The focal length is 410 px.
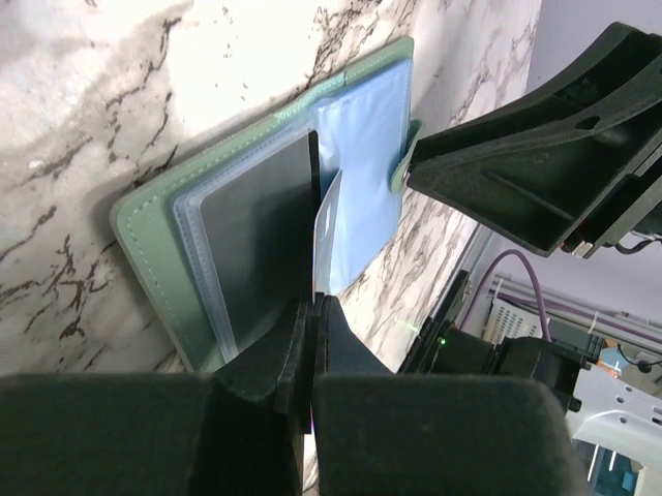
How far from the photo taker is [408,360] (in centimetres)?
41.3

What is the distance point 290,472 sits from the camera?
7.8cm

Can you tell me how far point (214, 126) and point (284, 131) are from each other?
2.5 cm

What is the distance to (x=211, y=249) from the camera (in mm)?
116

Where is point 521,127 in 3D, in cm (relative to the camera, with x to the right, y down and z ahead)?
(9.8, -6.6, 21.1)

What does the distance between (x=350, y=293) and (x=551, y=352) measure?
28.3 centimetres

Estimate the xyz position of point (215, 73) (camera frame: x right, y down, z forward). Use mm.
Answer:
(-32, -48, 109)

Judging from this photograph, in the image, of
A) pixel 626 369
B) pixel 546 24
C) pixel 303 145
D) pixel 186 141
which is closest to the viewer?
pixel 186 141

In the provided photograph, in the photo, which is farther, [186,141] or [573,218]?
[573,218]

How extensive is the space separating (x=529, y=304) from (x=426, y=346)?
451 millimetres

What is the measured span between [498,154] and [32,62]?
0.177 m

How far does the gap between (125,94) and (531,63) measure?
494 millimetres

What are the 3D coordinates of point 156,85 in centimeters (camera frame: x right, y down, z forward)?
(-4.2, -4.0, 9.6)

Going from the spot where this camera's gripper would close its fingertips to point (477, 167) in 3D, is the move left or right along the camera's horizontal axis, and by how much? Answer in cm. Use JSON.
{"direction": "right", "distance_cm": 7.6}

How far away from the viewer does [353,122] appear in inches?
6.28

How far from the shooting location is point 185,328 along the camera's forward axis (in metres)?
0.120

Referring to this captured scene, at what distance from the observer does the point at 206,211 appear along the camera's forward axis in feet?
0.360

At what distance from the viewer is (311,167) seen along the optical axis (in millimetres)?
147

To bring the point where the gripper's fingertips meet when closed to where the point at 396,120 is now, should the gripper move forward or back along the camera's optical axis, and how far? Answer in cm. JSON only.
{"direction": "forward", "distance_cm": 4.0}

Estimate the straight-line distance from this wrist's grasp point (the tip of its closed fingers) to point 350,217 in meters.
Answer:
0.051

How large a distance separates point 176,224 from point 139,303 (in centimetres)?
2.7

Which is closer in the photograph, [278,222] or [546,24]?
[278,222]

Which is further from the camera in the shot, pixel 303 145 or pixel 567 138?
pixel 567 138

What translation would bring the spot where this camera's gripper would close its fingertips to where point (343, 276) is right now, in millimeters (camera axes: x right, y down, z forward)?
(11, -7, 51)

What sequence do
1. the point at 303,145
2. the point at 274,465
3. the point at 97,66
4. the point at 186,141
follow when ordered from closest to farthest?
the point at 274,465
the point at 97,66
the point at 186,141
the point at 303,145

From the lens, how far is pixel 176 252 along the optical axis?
0.108 meters

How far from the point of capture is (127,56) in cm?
8.8
